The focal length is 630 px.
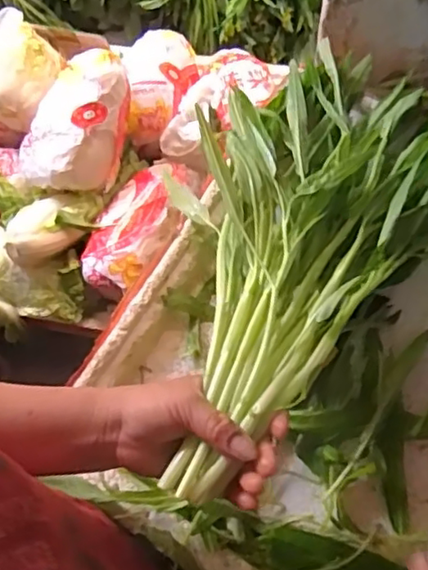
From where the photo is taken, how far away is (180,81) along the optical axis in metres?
0.84

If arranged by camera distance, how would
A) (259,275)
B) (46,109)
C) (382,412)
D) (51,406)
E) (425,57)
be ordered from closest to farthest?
(51,406)
(259,275)
(382,412)
(425,57)
(46,109)

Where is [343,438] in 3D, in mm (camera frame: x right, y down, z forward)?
(108, 129, 534)

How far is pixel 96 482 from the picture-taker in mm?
510

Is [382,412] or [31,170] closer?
[382,412]

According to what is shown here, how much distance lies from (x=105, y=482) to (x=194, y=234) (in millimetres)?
226

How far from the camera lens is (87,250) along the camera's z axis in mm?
741

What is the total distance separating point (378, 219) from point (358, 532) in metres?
0.25

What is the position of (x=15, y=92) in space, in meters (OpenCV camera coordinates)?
(-0.247, -0.241, 0.774)

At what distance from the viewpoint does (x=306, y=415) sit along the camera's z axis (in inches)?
20.56

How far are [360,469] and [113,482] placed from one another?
0.20 metres

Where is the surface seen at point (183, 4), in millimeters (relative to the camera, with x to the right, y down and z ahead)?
(-51, -475, 1047)

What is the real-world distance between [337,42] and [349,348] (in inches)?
12.88

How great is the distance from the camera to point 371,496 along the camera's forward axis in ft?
1.72

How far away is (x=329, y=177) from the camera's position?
1.628ft

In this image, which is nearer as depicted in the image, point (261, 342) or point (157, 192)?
point (261, 342)

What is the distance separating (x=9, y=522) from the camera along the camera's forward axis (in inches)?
9.56

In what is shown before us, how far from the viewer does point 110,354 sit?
54.6cm

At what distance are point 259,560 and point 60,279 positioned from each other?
403 mm

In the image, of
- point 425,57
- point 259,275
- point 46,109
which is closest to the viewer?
point 259,275

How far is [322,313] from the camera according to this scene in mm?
451

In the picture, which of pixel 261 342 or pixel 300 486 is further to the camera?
pixel 300 486

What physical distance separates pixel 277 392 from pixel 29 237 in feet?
1.36
